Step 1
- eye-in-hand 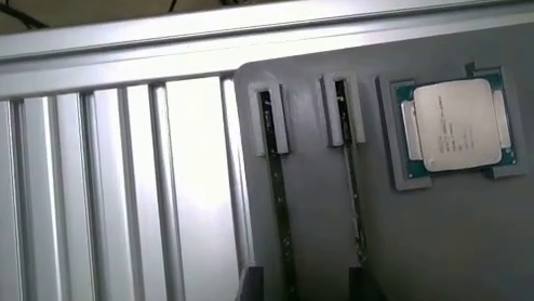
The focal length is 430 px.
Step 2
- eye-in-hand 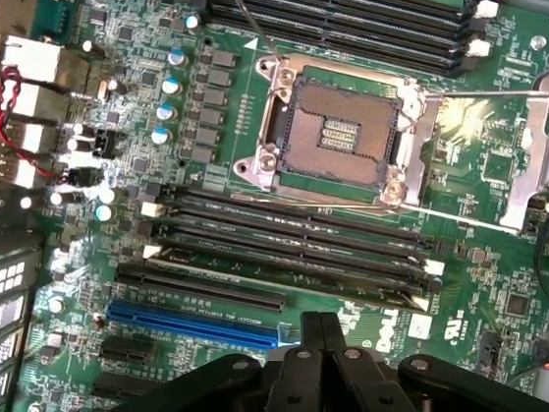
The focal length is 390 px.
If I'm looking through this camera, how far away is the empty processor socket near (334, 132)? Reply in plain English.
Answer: It's roughly 8in from the lens.
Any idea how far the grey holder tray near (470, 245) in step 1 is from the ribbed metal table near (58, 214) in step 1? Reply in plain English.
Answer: They're about 9in apart.
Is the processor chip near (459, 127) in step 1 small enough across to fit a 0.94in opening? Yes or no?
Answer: no
